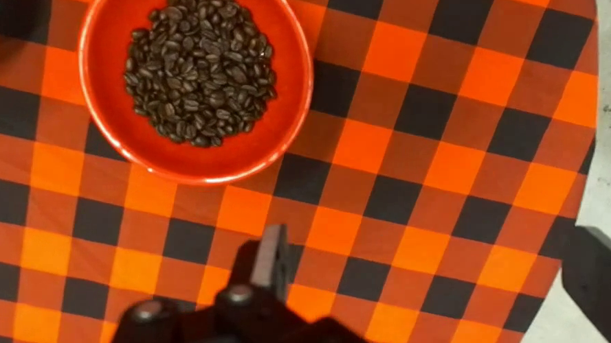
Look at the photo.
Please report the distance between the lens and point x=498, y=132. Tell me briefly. Point x=498, y=132 sits about 41.5 cm away.
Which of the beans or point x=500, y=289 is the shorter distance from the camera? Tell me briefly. The beans is closer to the camera.
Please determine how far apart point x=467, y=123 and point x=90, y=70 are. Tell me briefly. Around 29.0 cm.
